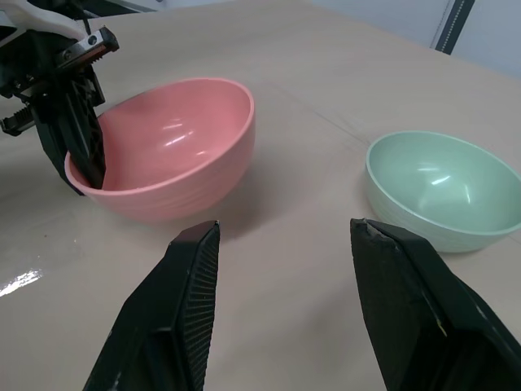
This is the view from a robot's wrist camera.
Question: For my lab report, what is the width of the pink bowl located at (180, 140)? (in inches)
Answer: 4.7in

